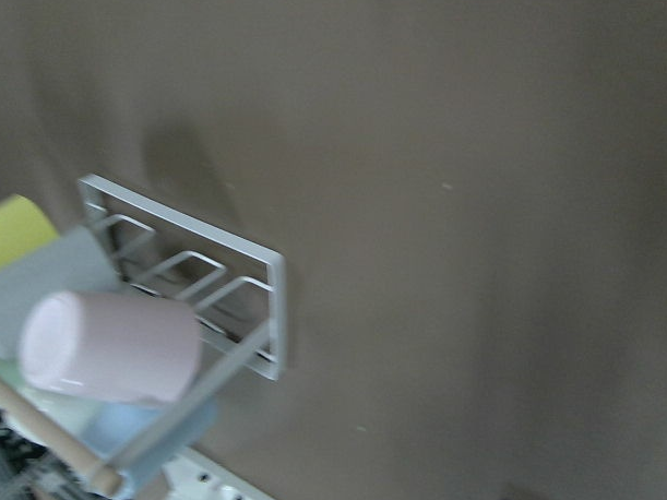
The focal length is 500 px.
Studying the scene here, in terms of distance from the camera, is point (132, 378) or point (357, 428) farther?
point (357, 428)

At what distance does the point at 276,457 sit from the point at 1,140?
0.50m

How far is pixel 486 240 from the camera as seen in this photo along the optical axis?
0.921 ft

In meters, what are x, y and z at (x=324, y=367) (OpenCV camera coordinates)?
(-0.007, 0.100, 0.432)

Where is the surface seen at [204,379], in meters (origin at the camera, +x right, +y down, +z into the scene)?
(-0.096, 0.097, 0.380)

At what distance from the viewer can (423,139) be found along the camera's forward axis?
0.896 ft

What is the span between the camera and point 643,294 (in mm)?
244

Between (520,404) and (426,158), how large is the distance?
6.74 inches

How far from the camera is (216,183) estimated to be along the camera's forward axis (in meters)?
0.40

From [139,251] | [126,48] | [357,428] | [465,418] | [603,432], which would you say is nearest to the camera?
[603,432]

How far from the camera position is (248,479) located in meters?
0.66

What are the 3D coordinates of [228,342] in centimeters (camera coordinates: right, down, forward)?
(-10.4, 9.2, 50.3)

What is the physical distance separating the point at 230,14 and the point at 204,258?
0.22 m

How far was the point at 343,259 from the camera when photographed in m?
0.36

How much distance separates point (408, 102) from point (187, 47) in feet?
0.57

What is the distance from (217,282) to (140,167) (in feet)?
0.41

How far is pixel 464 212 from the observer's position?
0.28 metres

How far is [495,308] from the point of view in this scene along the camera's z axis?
299 millimetres

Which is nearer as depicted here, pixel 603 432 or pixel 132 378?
pixel 603 432

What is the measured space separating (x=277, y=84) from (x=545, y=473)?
31.1 cm

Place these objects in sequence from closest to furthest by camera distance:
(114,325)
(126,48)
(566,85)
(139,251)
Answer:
1. (566,85)
2. (114,325)
3. (126,48)
4. (139,251)

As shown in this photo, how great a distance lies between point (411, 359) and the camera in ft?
1.20

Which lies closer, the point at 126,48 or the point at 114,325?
the point at 114,325
